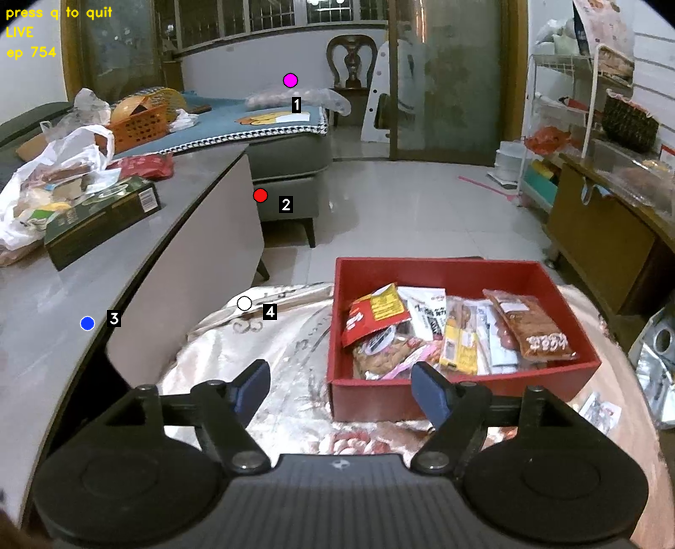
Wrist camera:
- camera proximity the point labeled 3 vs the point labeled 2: point labeled 3
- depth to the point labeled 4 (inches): 16.0
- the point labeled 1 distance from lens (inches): 94.3
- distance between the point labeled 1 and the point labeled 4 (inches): 111.7
